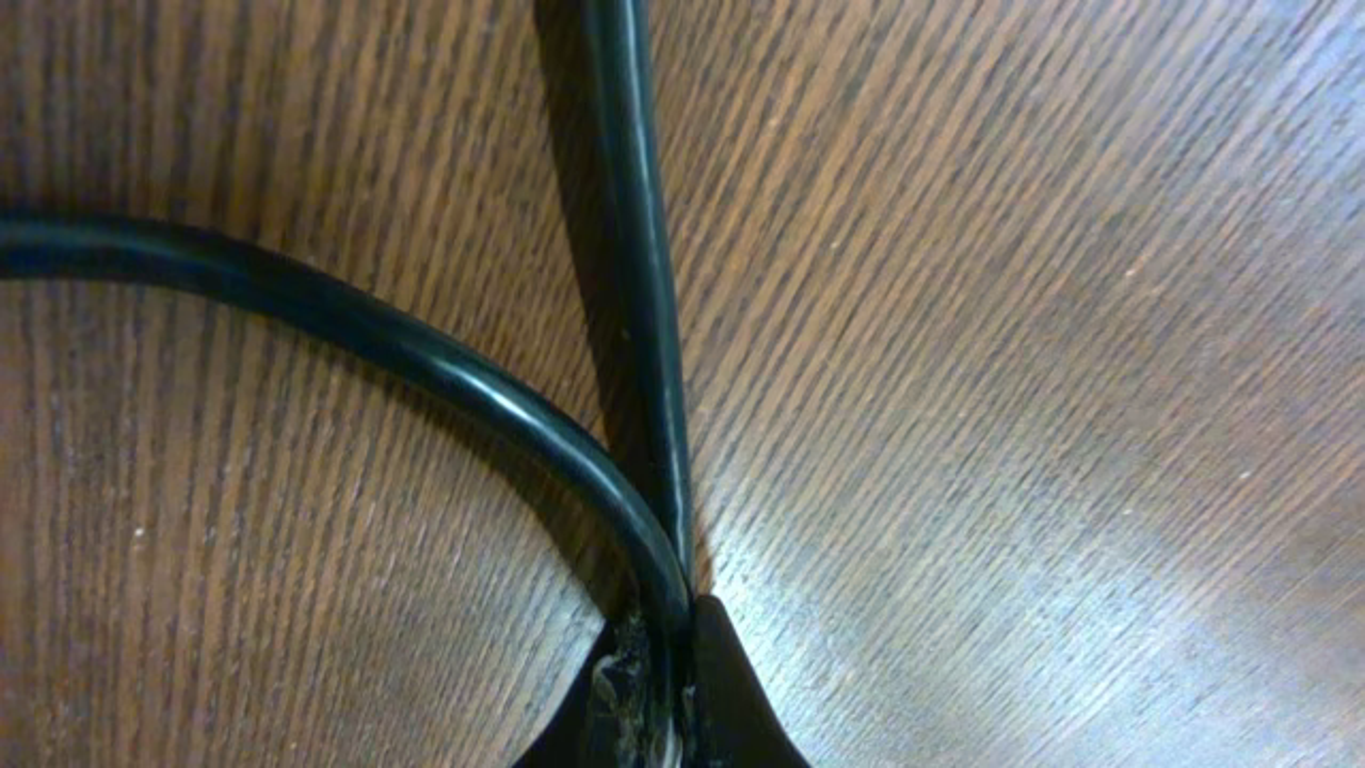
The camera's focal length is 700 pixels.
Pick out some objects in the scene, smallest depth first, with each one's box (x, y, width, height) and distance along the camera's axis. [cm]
1. black cable: [584, 0, 111, 582]; 5.7 cm
2. black cable: [0, 211, 691, 433]; 5.7 cm

